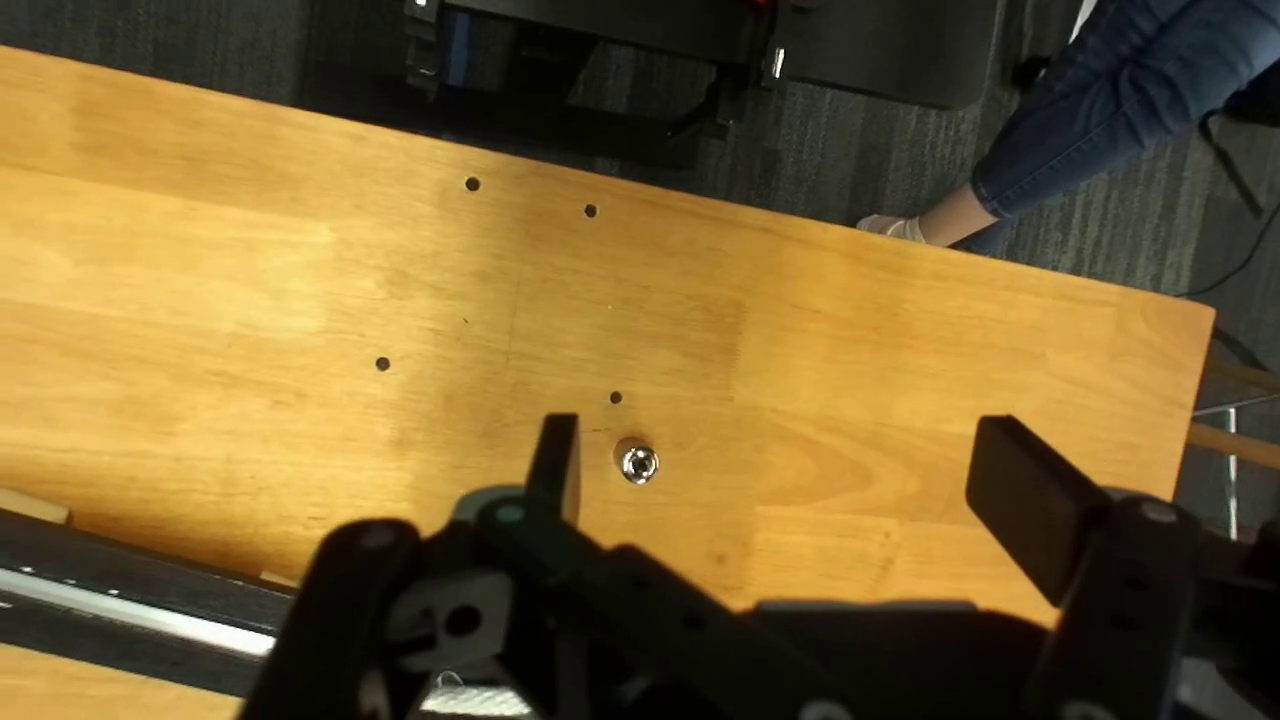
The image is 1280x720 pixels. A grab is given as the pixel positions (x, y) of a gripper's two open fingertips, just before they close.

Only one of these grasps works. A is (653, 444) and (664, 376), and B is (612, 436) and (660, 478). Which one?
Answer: B

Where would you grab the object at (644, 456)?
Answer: [[612, 483], [660, 437]]

